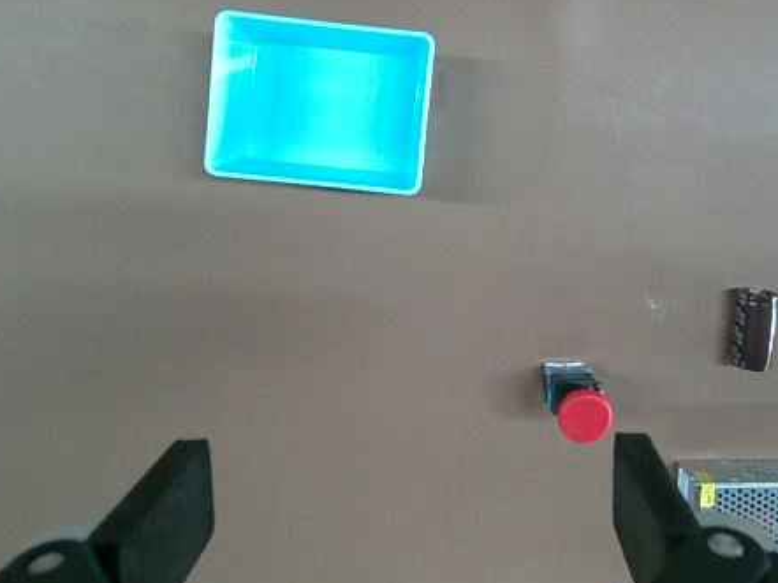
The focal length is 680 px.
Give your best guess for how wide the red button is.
3.7 centimeters.
